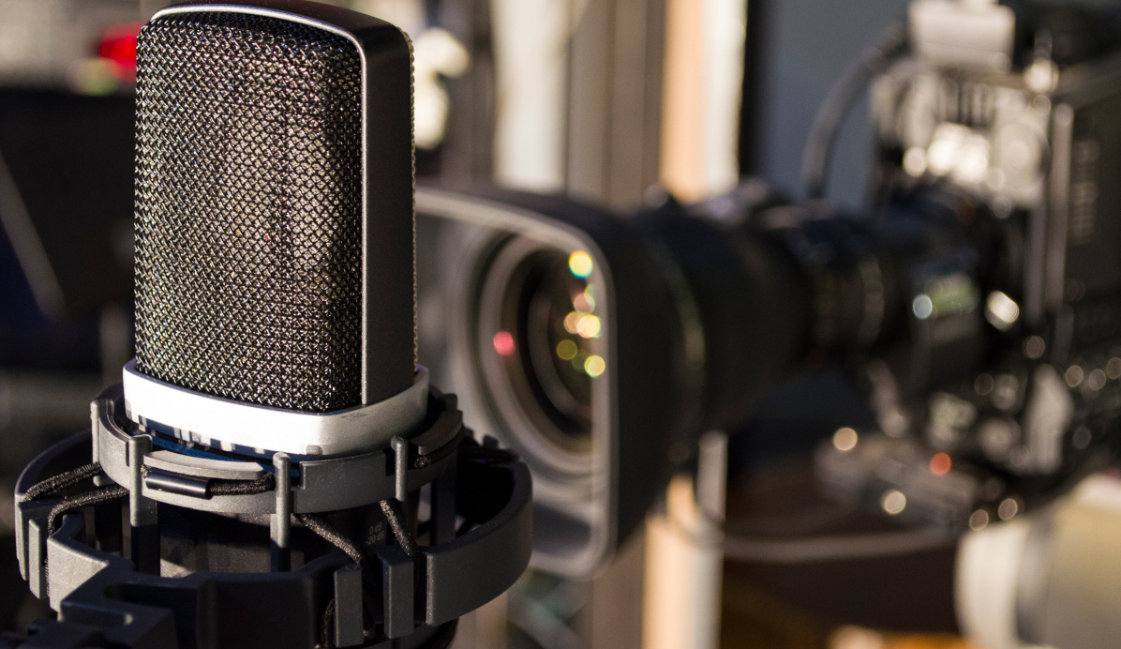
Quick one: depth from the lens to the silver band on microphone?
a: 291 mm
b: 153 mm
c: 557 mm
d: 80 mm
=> a: 291 mm
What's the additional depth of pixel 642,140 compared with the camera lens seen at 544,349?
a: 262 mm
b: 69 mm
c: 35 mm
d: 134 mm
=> a: 262 mm
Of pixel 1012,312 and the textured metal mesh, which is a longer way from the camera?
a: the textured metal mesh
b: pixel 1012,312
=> b: pixel 1012,312
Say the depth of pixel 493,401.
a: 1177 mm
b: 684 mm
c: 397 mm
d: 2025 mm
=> b: 684 mm
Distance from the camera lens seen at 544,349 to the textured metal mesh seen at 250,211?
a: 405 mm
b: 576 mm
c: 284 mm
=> a: 405 mm
